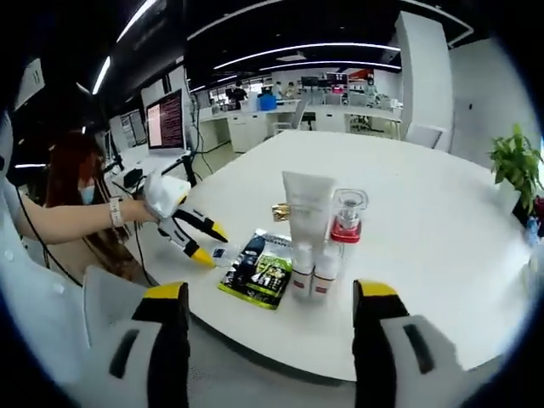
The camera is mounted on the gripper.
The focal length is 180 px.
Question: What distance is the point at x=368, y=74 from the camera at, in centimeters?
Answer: 358.4 centimeters.

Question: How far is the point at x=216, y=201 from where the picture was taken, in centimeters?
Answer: 52.4 centimeters.

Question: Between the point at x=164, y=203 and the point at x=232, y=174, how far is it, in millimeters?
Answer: 420 millimeters.

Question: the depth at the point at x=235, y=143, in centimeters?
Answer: 305.5 centimeters.

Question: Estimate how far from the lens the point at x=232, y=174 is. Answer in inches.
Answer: 26.3 inches.

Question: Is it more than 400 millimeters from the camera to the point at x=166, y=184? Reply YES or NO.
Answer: NO.

